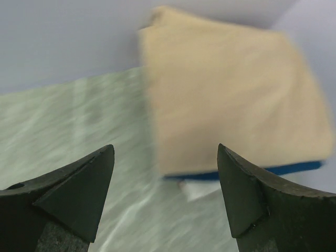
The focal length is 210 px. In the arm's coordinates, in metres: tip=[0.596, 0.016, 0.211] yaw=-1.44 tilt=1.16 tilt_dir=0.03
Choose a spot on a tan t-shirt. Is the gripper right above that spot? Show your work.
Tan t-shirt: at (231, 99)
Where the gripper would land: (142, 168)
Error right in the picture ≈ 0.101 m
Error up in the picture ≈ 0.081 m
Picture right, in the arm's axes = (cos(yaw), sin(yaw)) = (cos(-1.44), sin(-1.44)) = (0.130, -0.991)
Picture up, in the arm's axes = (-sin(yaw), cos(yaw)) = (0.991, 0.130)
Move = error right * picture right + error up * picture up = 0.101 * (0.130, -0.991) + 0.081 * (0.991, 0.130) = (0.093, -0.090) m
Goal = tip + move = (0.596, 0.016) + (0.093, -0.090) = (0.689, -0.074) m
Distance to move = sqrt(0.093^2 + (-0.090)^2) = 0.129 m
Lined up (within 0.02 m)? 0.129 >= 0.02, so no
